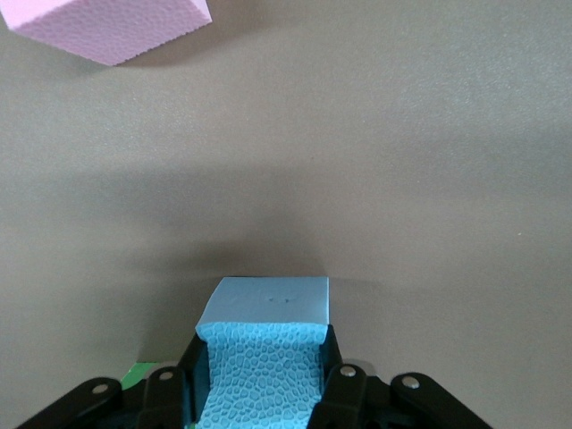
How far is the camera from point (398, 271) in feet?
0.603

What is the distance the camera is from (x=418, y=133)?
168 millimetres

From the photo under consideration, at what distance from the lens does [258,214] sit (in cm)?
18.7

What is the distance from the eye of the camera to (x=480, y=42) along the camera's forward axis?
0.514 feet

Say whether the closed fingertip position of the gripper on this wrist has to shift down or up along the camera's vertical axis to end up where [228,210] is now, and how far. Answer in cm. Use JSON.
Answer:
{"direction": "up", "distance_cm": 6.3}

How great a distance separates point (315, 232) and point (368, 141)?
5.4 centimetres

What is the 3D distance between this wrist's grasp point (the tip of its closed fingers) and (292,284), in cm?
3.2

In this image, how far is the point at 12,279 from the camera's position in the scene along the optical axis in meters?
0.217

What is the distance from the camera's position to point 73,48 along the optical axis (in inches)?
5.77

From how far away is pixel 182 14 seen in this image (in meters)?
0.151

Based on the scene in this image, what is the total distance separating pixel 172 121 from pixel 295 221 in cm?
8.4

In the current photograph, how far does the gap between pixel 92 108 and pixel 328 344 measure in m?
0.170

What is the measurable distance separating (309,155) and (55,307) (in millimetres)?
186

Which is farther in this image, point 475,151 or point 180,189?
point 180,189

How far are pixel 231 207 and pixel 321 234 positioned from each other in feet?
0.165

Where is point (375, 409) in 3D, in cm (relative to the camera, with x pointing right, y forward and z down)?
(2.6, 10.4, 5.9)

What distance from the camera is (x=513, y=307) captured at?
0.180m

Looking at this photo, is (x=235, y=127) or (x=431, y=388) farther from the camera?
(x=235, y=127)

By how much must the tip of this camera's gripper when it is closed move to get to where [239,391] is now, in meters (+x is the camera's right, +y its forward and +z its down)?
(-0.008, -0.028, 0.010)

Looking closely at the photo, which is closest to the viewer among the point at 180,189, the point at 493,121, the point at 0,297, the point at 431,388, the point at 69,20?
the point at 431,388

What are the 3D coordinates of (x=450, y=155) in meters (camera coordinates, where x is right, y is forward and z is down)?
(0.079, 0.169, -0.029)

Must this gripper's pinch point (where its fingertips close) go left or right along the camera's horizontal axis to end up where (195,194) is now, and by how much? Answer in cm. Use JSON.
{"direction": "left", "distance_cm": 4.0}

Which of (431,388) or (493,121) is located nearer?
(431,388)

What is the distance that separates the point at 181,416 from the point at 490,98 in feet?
0.583

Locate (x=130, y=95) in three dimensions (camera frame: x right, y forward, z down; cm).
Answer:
(-8.3, 18.1, -6.4)

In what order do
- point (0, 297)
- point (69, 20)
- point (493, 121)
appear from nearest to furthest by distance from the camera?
point (69, 20) < point (493, 121) < point (0, 297)

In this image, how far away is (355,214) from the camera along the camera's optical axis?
18.0 cm
